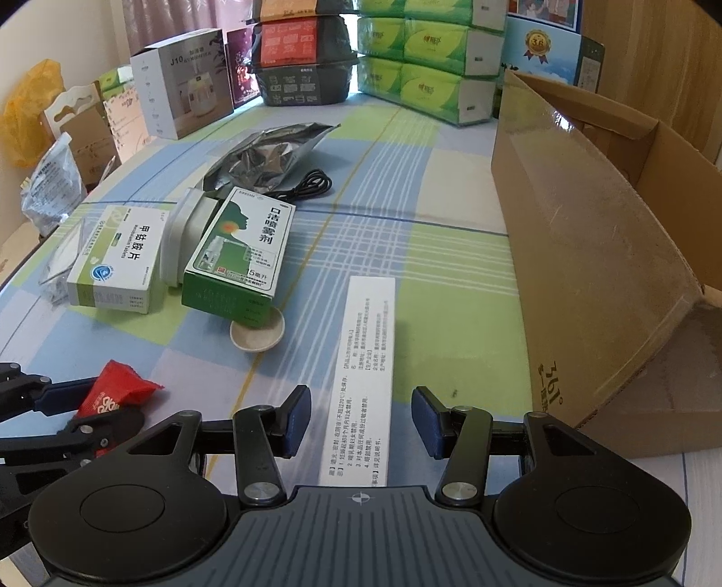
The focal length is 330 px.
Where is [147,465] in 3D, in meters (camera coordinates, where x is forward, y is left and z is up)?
(0.057, 0.046, -0.033)

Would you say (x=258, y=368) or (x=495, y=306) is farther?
(x=495, y=306)

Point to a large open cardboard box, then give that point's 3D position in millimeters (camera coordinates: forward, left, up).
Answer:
(600, 252), at (113, -99, 25)

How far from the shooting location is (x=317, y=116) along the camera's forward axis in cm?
48.8

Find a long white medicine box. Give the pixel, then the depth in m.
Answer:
(367, 361), 0.139 m

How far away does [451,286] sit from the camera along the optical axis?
0.24 m

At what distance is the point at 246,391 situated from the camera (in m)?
0.19

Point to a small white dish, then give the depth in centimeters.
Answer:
(256,334), 20.0 centimeters

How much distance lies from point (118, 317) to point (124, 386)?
9.4 cm

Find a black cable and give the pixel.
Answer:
(307, 185)

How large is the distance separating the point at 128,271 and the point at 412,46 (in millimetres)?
514

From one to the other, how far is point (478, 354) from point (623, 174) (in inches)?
13.50

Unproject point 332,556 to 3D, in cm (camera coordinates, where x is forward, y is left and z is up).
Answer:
(4.2, 0.4, -3.8)

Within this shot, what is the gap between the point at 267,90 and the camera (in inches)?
20.08

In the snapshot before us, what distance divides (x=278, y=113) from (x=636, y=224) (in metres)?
0.59

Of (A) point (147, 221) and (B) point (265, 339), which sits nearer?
(B) point (265, 339)

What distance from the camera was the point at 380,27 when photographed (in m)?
0.43

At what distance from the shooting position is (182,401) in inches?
7.08

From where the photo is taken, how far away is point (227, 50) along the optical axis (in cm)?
44.8

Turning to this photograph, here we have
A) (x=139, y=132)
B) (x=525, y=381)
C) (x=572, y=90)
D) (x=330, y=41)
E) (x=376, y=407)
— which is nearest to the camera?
(x=376, y=407)

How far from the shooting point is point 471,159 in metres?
0.38
